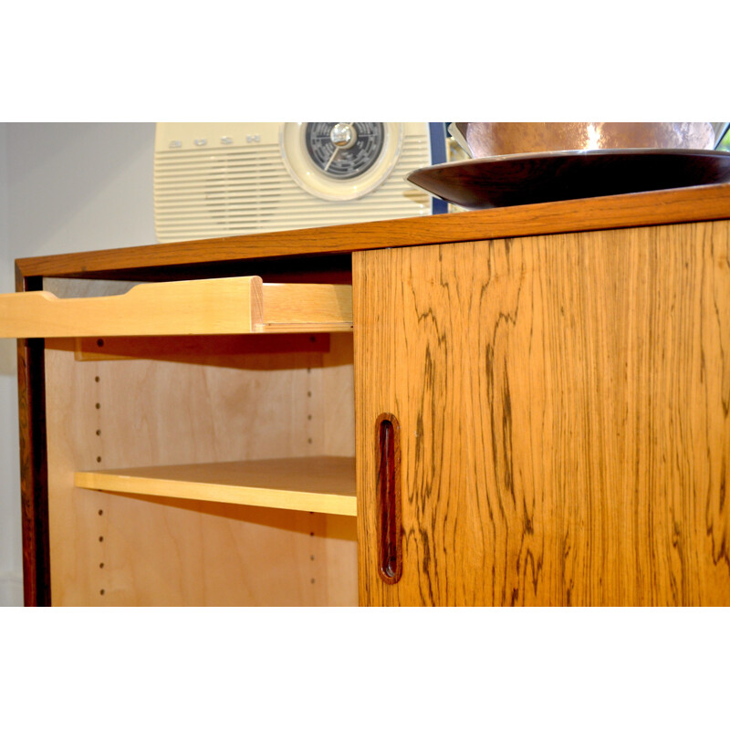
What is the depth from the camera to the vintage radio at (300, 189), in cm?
111.1
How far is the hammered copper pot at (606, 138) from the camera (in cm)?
83.2
